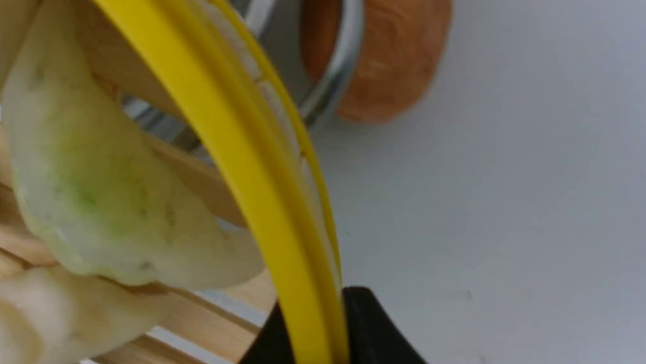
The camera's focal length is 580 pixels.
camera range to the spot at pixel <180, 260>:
12.2 cm
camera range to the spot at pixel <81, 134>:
11.4 cm
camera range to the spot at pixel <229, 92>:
6.8 cm
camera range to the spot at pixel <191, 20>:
6.6 cm
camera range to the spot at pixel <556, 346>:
27.0 cm
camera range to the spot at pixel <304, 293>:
7.7 cm
